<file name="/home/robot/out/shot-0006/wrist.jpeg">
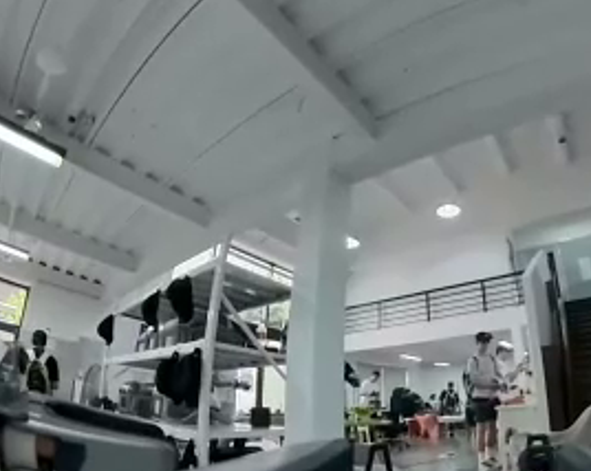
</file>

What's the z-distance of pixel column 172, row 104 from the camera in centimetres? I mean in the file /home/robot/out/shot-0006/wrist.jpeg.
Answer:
233 cm
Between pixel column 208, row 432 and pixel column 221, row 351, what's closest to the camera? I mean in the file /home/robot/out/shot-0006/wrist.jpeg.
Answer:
pixel column 208, row 432
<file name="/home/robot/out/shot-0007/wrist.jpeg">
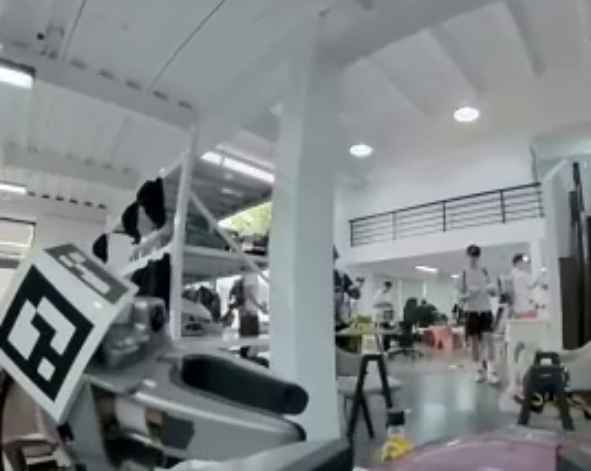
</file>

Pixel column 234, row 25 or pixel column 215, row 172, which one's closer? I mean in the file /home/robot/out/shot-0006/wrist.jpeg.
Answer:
pixel column 234, row 25
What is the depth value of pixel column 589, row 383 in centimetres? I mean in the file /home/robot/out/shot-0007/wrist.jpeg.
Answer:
80 cm
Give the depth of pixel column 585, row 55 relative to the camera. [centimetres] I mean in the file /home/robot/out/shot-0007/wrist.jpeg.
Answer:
436 cm
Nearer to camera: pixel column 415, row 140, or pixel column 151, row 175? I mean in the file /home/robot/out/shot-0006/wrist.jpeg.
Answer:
pixel column 415, row 140
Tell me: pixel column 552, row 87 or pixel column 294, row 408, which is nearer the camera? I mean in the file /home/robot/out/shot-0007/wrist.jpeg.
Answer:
pixel column 294, row 408
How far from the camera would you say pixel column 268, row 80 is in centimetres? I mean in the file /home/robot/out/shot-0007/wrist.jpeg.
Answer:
223 cm
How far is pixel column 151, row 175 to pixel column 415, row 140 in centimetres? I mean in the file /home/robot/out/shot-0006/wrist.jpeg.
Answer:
227 cm
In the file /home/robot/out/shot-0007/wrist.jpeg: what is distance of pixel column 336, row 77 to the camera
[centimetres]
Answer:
193 cm
